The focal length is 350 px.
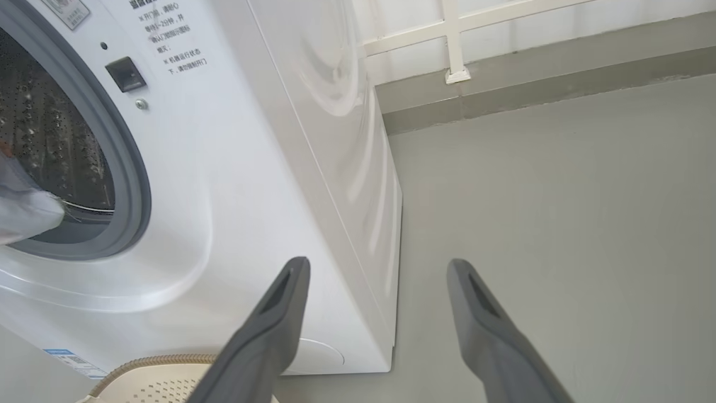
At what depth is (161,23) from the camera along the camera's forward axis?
0.215 m

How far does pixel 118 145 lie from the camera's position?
29.6 cm

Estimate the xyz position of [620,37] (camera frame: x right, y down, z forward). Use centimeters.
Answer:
(74.5, -46.8, 96.6)

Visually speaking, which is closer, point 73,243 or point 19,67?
point 73,243

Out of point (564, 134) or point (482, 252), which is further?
point (564, 134)

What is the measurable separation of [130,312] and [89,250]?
3.88 inches

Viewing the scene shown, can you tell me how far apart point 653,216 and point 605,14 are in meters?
0.751

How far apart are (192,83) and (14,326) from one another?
57.6cm

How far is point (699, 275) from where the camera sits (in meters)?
0.454

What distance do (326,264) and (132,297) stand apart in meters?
0.283

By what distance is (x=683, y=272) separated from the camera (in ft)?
1.524

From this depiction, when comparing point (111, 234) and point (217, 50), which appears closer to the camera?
point (217, 50)

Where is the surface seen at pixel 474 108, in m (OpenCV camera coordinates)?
(0.329, -0.258, 0.978)

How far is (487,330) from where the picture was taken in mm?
78

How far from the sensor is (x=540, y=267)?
547 millimetres

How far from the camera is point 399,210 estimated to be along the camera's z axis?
71.9cm

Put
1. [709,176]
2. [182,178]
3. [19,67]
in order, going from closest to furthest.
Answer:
[182,178], [19,67], [709,176]

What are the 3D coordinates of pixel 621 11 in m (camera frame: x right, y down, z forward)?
(0.757, -0.546, 0.974)

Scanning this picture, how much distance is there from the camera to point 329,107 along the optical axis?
377 millimetres

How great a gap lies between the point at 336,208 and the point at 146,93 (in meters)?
0.184

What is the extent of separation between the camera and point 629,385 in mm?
384

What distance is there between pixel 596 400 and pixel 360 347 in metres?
0.280

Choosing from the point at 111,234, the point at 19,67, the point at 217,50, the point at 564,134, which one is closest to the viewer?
the point at 217,50
